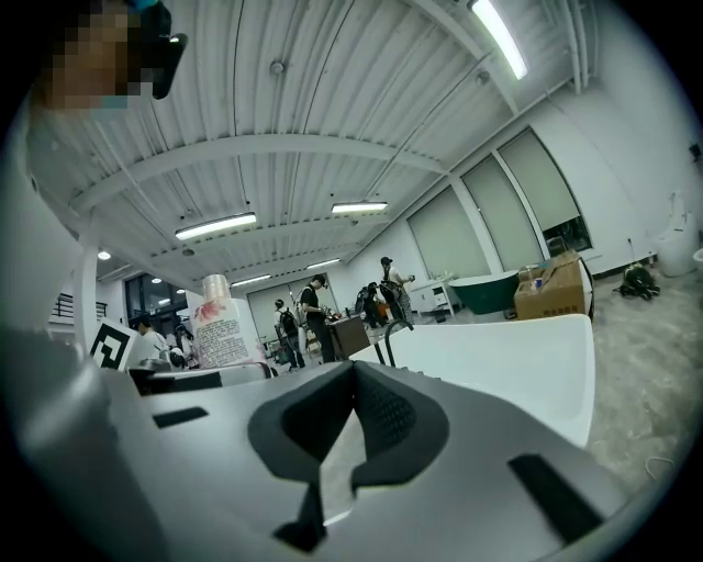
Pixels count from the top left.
The distance from the surface at (402,134) to the surface at (355,170) is 93 cm.
Measured from the camera, the surface at (294,246) is 447 cm away.
Relative to the camera, the surface at (403,232) sits at a depth of 456 cm.
The surface at (355,170) has a depth from the camera of 244 cm.
